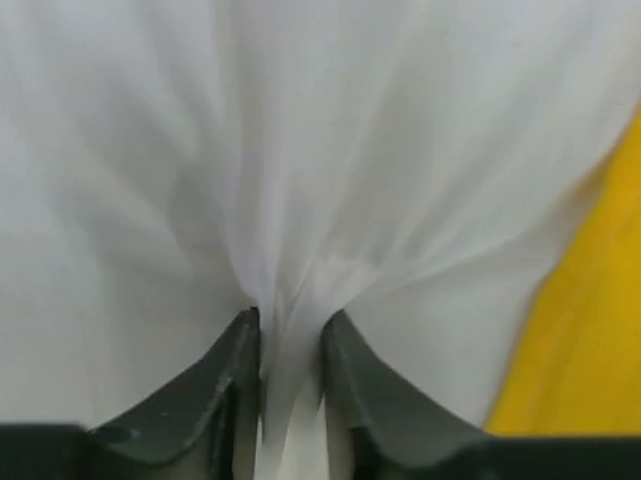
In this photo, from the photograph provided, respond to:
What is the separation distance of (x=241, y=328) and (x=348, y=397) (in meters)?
0.041

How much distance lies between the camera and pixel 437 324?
158mm

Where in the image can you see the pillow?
[107,113]

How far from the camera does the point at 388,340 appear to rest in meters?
0.156

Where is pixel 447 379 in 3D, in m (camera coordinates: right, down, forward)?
(0.035, 0.039, 0.165)

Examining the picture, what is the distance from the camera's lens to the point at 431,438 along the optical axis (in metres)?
0.073

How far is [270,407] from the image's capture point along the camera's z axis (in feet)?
0.459

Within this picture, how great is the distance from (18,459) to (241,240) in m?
0.110

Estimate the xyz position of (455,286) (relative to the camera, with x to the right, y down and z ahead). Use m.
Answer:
(0.035, 0.012, 0.154)

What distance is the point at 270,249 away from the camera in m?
0.137

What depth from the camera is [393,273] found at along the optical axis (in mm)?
148

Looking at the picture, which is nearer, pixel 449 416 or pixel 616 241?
pixel 449 416

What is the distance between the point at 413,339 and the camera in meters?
0.158

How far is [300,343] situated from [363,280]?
0.022 m

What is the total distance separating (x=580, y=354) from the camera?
160mm

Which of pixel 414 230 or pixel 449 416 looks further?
pixel 414 230

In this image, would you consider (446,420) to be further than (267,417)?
No

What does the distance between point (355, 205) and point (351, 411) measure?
6.3cm
